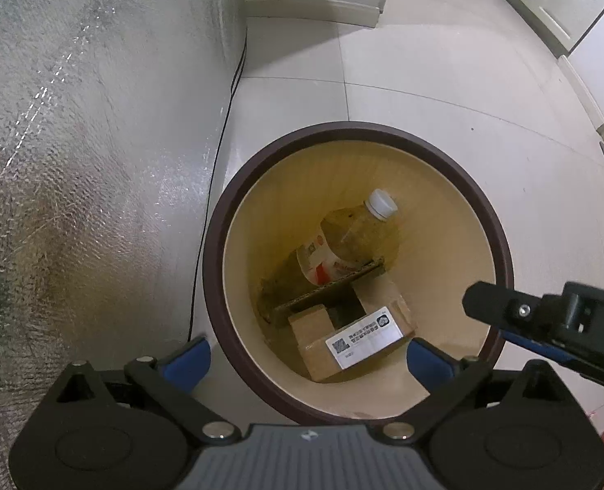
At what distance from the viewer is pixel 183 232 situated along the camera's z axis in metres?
0.384

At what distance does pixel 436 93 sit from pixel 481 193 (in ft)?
1.829

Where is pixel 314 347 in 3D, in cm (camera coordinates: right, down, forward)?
(1.3, 11.1, 31.8)

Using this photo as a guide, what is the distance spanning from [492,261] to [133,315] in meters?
0.331

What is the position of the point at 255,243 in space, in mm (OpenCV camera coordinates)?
(-43, -2, 279)

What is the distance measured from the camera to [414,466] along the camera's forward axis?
0.135ft

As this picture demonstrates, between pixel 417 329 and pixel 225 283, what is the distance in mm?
234

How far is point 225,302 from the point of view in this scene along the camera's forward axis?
0.626 ft

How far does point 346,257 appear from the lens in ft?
1.052

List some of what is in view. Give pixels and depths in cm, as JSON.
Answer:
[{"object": "cardboard box", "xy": [350, 340], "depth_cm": 32.2}, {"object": "plastic bottle", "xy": [350, 238], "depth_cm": 32.0}, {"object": "tiled floor", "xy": [452, 74], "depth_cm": 68.7}, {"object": "round bin", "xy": [356, 132], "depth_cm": 24.1}]

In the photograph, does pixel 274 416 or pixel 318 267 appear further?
pixel 274 416

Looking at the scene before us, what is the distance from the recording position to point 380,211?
0.301 metres

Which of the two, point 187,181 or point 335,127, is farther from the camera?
point 187,181

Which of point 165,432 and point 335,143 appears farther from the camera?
point 335,143

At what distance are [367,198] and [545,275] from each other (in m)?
0.525

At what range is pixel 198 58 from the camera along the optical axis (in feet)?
1.123

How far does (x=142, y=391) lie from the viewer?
2.96 inches

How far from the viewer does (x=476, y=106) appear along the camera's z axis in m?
0.653
